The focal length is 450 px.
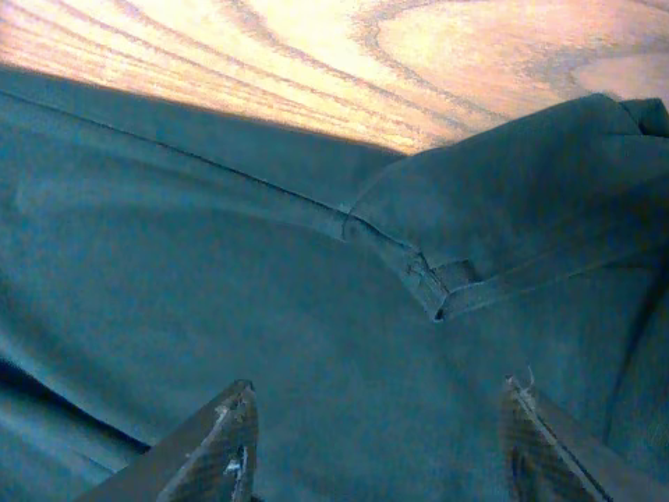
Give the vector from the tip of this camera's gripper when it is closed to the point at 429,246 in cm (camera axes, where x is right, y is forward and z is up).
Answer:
(4.0, 12.8, 3.7)

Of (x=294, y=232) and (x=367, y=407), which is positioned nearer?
(x=367, y=407)

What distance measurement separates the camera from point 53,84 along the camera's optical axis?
309 mm

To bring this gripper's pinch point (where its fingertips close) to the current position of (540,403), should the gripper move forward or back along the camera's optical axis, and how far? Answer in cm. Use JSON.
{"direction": "back", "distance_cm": 1.8}

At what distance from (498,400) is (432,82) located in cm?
16.9

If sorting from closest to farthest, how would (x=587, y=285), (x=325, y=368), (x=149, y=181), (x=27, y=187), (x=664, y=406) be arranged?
(x=664, y=406) < (x=587, y=285) < (x=325, y=368) < (x=149, y=181) < (x=27, y=187)

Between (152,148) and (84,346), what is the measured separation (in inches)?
4.80

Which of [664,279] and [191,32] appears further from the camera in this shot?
[191,32]

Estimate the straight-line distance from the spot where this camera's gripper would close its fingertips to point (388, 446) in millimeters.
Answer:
141

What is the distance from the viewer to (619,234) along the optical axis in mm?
196

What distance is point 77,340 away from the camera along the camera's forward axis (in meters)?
0.27

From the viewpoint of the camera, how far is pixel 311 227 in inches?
9.76

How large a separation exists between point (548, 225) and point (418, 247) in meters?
0.06

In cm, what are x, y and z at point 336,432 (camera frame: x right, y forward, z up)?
(0.2, 22.8, -9.1)

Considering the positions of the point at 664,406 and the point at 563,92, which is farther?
the point at 563,92

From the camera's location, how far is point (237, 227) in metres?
0.26

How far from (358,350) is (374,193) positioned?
0.270 feet

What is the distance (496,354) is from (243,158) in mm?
175

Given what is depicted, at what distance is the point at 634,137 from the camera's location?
0.19 m

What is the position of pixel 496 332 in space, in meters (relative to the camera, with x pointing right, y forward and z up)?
(0.079, 0.215, -0.040)

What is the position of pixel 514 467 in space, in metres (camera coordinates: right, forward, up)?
(0.035, 0.084, -0.042)

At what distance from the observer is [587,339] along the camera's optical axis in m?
0.20

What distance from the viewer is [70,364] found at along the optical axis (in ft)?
0.90

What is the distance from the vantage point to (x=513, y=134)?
0.21m

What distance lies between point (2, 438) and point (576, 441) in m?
0.32

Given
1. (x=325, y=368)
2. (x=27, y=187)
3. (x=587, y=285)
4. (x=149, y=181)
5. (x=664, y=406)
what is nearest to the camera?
(x=664, y=406)

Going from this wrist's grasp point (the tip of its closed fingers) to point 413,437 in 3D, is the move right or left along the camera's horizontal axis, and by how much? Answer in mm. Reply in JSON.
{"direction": "right", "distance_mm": 30}
